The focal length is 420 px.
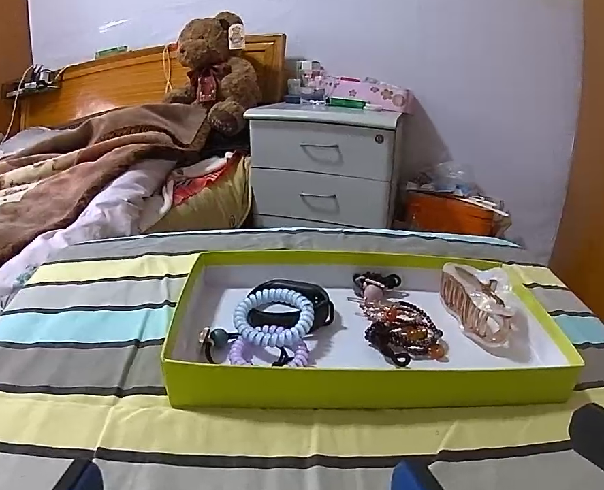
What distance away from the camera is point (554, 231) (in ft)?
4.519

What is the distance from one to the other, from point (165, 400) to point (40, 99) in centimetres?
216.3

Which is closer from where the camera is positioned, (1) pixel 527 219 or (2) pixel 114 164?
(2) pixel 114 164

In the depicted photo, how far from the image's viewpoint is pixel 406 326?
29.1cm

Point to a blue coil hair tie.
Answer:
[275, 316]

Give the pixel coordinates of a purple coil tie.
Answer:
(267, 350)

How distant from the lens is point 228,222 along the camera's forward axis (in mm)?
1116

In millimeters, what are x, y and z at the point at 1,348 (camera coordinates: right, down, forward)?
(-237, 70, 263)

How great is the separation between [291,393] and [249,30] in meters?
1.576

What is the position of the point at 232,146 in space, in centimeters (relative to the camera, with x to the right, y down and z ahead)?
(-19.8, -30.1, 123.0)

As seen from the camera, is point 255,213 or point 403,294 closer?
point 403,294

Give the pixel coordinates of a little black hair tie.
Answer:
(378, 282)

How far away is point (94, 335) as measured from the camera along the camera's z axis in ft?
0.939

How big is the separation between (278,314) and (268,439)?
98 mm

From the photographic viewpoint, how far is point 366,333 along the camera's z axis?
28.3 cm

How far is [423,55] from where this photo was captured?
52.42 inches

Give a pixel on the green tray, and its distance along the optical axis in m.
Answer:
[370, 388], 0.222 m

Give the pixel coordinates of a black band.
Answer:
(321, 311)

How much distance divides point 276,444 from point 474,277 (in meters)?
0.222

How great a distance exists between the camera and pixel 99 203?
2.332ft

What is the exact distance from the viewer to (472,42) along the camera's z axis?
126.1 centimetres

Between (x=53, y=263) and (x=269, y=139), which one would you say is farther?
(x=269, y=139)
